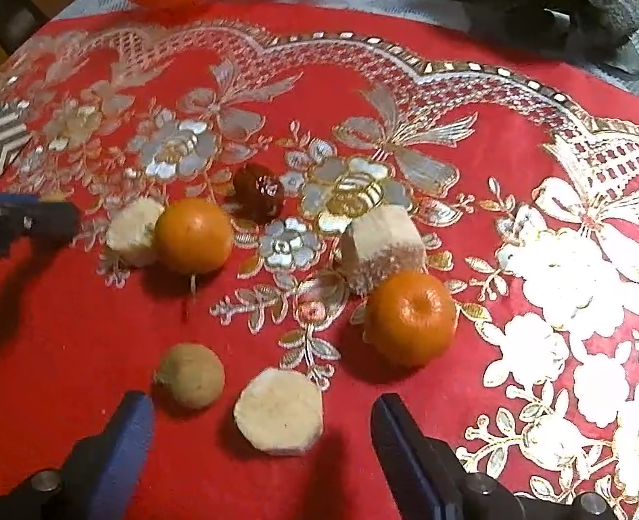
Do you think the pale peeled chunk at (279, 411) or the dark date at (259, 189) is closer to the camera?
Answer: I'd say the pale peeled chunk.
